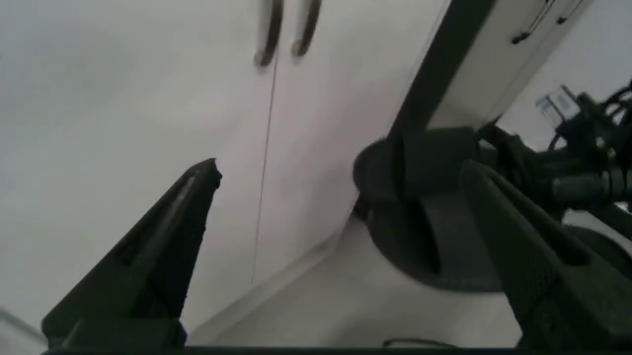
(1) What is the distance between the camera and the spot at pixel (x=510, y=150)?
Solution: 0.326 metres
(2) how far away is the spot at pixel (x=510, y=150) from the spot at pixel (x=503, y=156)
Solution: 0.010 metres
(3) How far back from the lens is the spot at pixel (x=514, y=159)?
Solution: 0.318 metres
(4) What depth would a depth sensor at the camera report for the spot at pixel (x=503, y=156)?
Solution: 0.333 metres
(5) In this picture, how far from the camera is the spot at pixel (x=551, y=172)?
Solution: 0.297 metres
